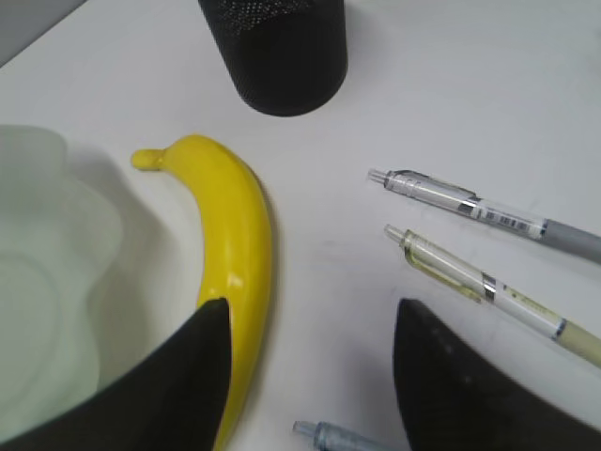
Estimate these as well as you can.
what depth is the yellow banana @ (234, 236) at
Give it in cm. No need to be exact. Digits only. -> 23
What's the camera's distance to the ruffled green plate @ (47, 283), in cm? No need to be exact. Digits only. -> 27
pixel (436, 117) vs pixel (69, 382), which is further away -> pixel (436, 117)
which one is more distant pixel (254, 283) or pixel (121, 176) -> pixel (121, 176)
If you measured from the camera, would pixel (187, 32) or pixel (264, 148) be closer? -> pixel (264, 148)
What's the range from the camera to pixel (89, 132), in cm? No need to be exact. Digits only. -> 31
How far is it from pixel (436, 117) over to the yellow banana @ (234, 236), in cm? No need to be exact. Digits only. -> 14
